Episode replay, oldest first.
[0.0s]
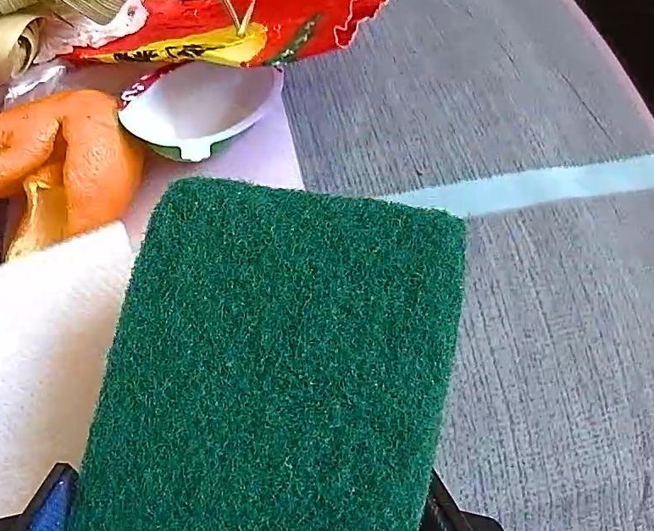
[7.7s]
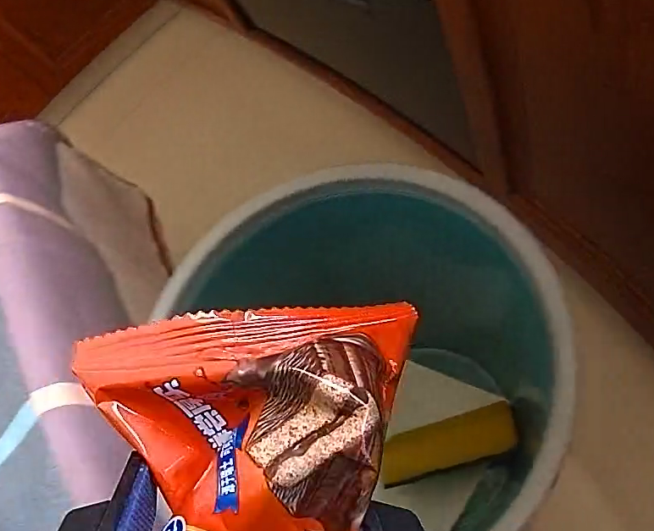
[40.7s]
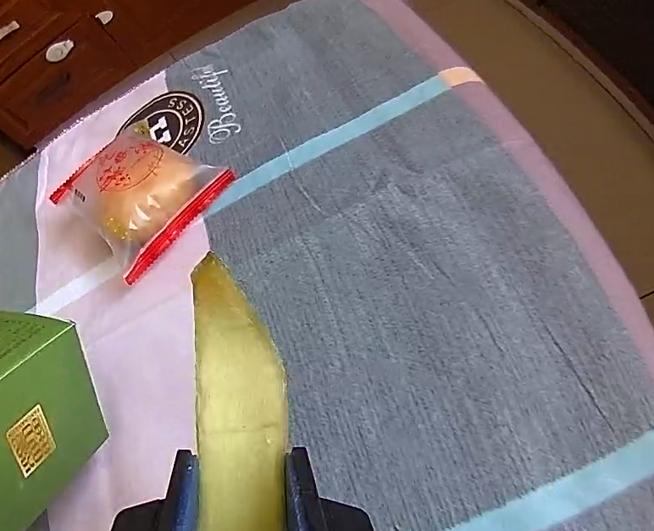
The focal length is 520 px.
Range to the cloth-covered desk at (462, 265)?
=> 216 mm.
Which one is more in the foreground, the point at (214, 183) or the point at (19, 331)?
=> The point at (19, 331).
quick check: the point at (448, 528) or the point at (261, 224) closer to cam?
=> The point at (448, 528).
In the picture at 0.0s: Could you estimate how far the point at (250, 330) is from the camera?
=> 105 mm.
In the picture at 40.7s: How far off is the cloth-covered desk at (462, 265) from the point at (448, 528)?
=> 105 mm.
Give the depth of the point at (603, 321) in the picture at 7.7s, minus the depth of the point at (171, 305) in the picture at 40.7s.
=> 337 mm.
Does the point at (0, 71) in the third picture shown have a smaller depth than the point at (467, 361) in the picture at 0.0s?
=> No.
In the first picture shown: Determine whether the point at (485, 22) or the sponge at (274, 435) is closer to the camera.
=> The sponge at (274, 435).
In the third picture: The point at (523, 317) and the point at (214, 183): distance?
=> 177 mm.
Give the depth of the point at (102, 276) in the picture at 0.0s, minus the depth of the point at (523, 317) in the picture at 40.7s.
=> -58 mm.
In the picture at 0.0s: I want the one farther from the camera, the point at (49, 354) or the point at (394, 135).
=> The point at (394, 135).
